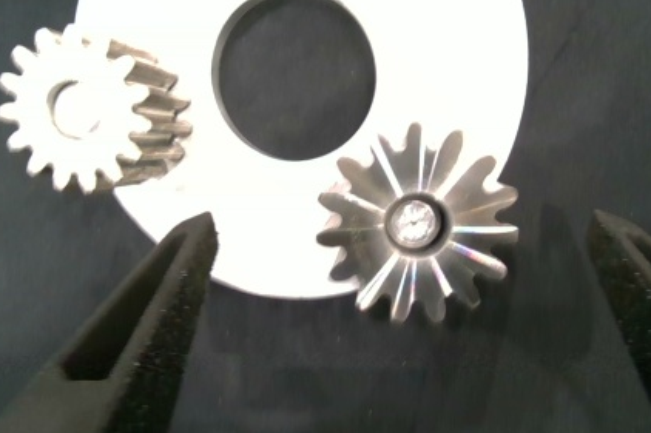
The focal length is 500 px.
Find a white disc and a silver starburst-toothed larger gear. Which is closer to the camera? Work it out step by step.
White disc: pixel (438, 19), depth ≈ 14.4 cm
Silver starburst-toothed larger gear: pixel (418, 231), depth ≈ 11.7 cm
Compare the depths: 11.7 < 14.4
Closer to the camera: silver starburst-toothed larger gear
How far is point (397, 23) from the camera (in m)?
0.146
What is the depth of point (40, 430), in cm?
6.9
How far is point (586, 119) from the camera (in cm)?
15.2
